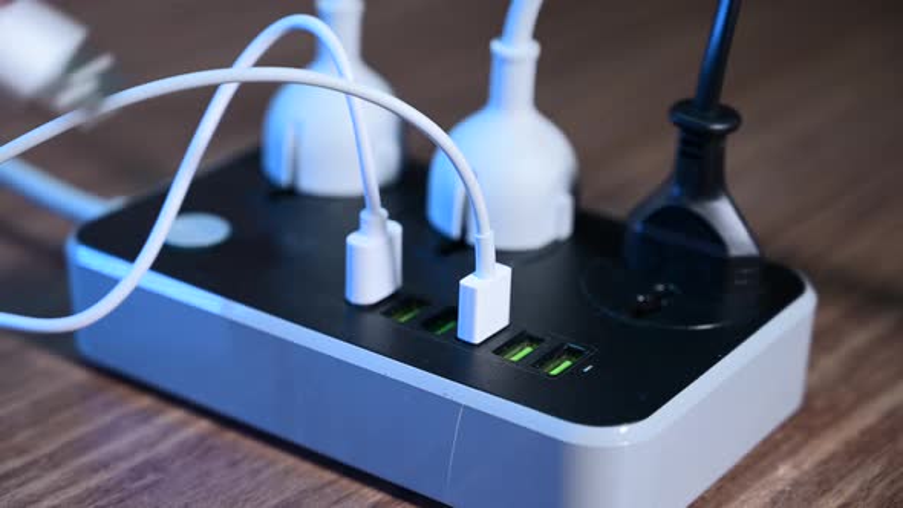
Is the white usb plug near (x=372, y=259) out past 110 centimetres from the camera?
no
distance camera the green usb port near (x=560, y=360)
Roughly 56.4 centimetres.
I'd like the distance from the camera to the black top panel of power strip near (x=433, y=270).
Looks like 60.2 centimetres.
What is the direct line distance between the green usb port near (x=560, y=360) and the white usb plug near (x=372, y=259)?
Looks like 5.3 centimetres.
